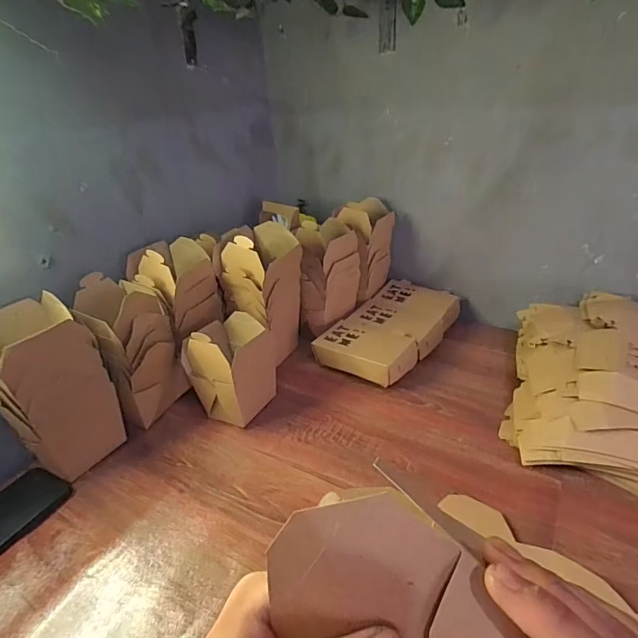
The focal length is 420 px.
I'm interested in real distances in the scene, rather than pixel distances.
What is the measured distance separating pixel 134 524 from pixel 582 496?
1.648 feet

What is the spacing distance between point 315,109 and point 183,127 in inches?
10.24

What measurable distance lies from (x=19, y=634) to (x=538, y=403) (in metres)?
0.600

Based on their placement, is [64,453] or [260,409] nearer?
[64,453]

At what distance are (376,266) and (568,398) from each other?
41.0cm

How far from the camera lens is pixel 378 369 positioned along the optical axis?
0.636 metres

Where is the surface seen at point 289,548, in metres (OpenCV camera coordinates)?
(-0.012, 0.092, 0.170)

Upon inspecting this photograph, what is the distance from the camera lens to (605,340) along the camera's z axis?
0.545m

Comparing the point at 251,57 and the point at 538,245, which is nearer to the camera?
the point at 538,245

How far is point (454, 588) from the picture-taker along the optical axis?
0.517 feet

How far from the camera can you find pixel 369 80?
0.747 meters

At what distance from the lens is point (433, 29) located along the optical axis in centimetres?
67.2

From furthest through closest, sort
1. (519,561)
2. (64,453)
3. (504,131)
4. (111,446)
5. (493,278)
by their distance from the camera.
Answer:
(493,278) → (504,131) → (111,446) → (64,453) → (519,561)

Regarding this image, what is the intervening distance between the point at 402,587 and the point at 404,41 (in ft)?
2.568

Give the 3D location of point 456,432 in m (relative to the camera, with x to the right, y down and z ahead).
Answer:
(0.184, 0.153, 0.570)

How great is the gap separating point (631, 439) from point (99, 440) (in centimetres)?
63.7

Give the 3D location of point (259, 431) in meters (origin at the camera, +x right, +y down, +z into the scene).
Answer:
(-0.084, 0.158, 0.596)

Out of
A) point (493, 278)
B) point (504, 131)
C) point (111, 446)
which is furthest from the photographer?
point (493, 278)

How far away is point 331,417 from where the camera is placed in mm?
616

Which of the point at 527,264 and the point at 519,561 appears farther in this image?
the point at 527,264

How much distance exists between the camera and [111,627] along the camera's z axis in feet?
1.306

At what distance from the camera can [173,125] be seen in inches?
27.13

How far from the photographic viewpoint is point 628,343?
538 millimetres
